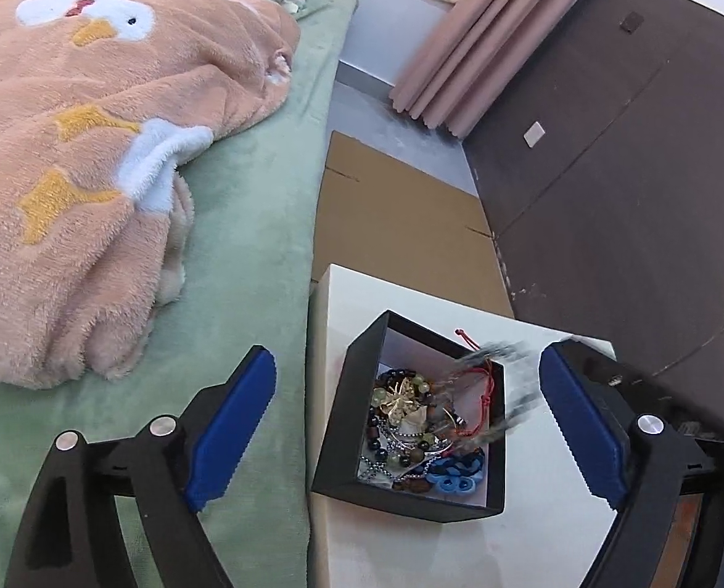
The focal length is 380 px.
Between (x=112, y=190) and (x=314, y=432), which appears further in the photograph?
(x=314, y=432)

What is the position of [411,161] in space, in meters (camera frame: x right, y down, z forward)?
(0.191, -0.526, 1.440)

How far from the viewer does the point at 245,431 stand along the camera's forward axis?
0.315 feet

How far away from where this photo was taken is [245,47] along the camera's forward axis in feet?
1.196

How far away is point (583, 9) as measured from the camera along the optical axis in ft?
3.526

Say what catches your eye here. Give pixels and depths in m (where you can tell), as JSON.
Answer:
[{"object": "white table", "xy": [436, 580]}, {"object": "green sheet", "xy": [258, 235], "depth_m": 0.315}, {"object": "pink fleece blanket", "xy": [66, 148]}, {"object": "dark panelled wall", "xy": [683, 148], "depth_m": 0.682}, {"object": "black box", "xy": [344, 444], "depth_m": 0.202}, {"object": "dark bead bracelet", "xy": [374, 432]}]

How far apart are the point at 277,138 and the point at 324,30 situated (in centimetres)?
47.6

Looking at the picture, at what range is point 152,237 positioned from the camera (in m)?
0.214

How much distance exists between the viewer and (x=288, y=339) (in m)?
0.281

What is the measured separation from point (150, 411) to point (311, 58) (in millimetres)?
601

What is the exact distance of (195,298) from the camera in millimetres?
255

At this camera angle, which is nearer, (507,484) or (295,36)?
(507,484)

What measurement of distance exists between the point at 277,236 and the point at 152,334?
143 millimetres

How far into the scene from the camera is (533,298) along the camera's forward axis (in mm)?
1126

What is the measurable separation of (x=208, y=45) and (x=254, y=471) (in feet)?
1.286

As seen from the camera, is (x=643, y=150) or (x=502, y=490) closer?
(x=502, y=490)

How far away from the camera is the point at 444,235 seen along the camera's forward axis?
4.142 feet

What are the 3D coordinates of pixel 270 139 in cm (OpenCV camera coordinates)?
(-10.7, -17.0, 39.5)
